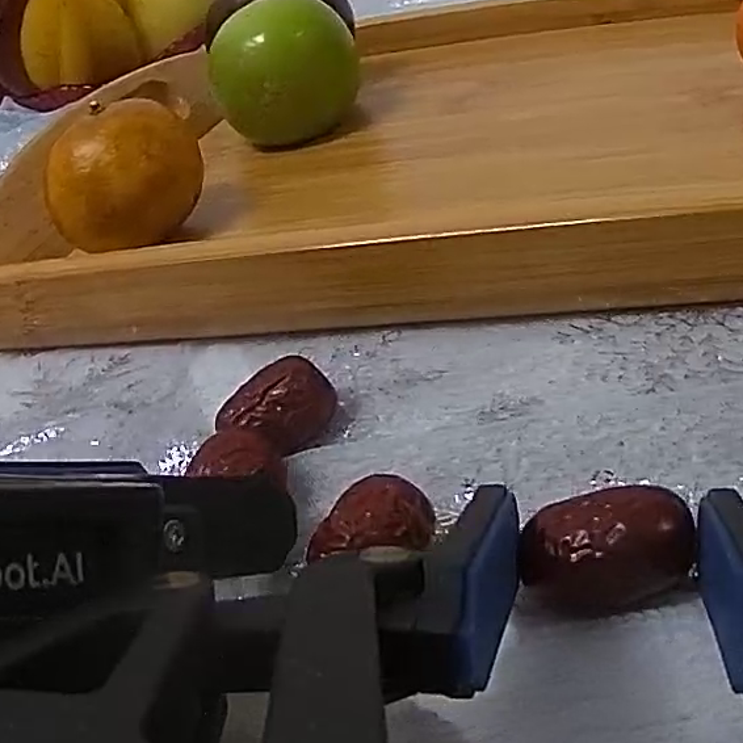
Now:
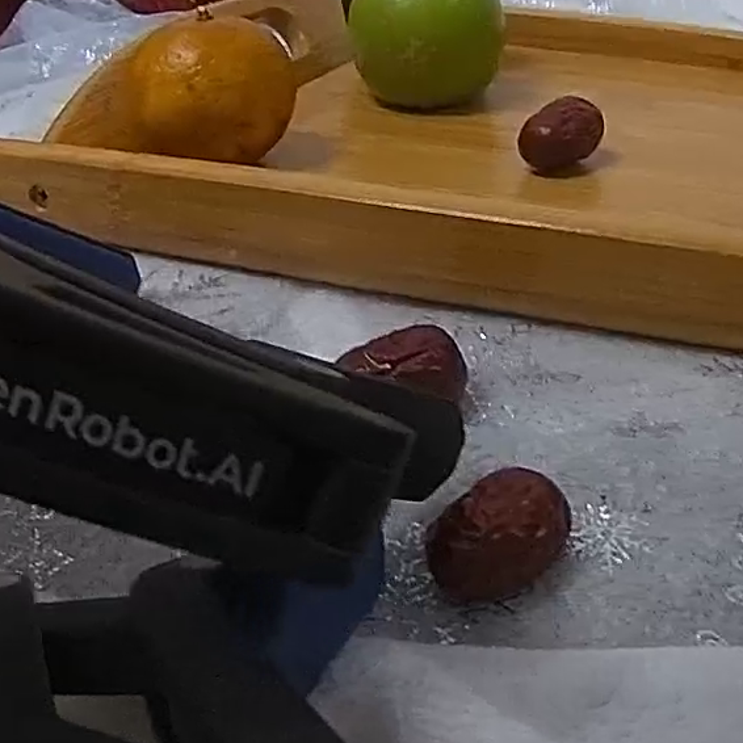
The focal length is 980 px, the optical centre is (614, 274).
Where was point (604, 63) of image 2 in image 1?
[474, 49]
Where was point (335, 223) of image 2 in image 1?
[209, 284]
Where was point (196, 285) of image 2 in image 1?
[108, 367]
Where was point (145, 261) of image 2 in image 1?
[62, 356]
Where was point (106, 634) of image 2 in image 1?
on the gripper
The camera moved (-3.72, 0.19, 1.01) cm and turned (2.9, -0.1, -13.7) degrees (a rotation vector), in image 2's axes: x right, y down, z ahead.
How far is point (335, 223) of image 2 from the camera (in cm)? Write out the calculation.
In image 1: (209, 284)
Lens distortion: too large to triangulate
Depth by eye ≈ 23.2 cm
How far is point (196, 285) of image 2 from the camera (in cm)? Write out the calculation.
In image 1: (108, 367)
Lens distortion: too large to triangulate
Depth by eye ≈ 24.0 cm
